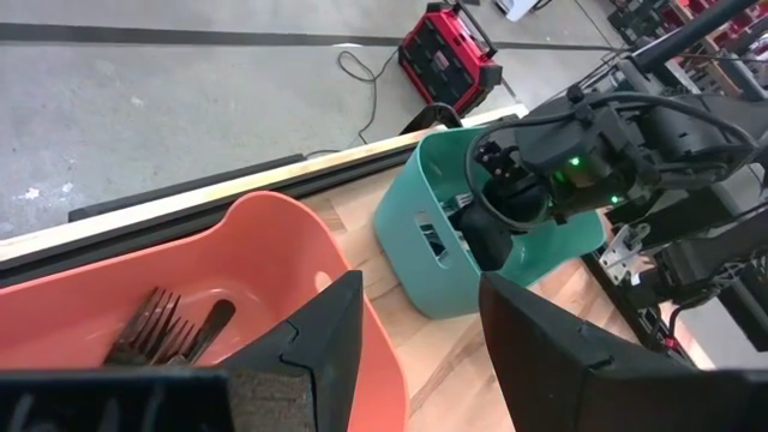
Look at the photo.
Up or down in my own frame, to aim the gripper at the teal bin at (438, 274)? Down
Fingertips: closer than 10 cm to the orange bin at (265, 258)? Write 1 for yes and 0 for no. 0
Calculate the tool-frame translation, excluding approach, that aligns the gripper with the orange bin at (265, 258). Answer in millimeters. Left by 105 mm, then down by 76 mm
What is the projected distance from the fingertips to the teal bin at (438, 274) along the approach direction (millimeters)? 235 mm
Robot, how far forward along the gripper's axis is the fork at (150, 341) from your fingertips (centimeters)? 13.2 cm
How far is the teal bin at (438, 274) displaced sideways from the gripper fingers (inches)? Right by 1.5 in
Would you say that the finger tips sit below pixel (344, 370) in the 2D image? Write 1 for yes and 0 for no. 0
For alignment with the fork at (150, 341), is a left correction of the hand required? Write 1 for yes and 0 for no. 1
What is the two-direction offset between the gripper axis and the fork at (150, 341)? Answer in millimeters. Left by 180 mm, then down by 120 mm
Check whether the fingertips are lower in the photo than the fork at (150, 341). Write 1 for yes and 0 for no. 0
